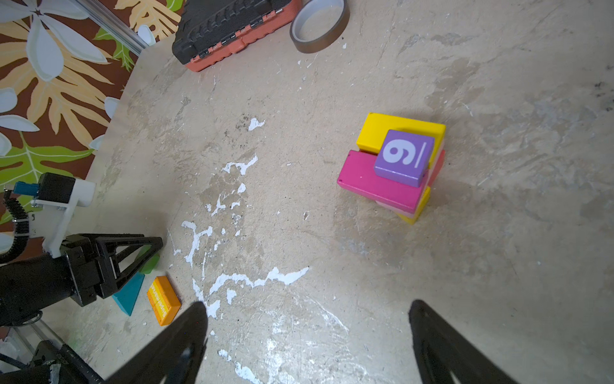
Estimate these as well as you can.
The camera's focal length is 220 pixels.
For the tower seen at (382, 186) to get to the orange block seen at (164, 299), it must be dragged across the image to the left.
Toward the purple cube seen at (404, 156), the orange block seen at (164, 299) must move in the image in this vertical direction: up.
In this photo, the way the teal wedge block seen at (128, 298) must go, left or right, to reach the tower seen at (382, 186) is right.
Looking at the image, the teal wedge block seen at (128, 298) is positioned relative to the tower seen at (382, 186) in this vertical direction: down.
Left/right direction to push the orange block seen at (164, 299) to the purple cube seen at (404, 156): right.
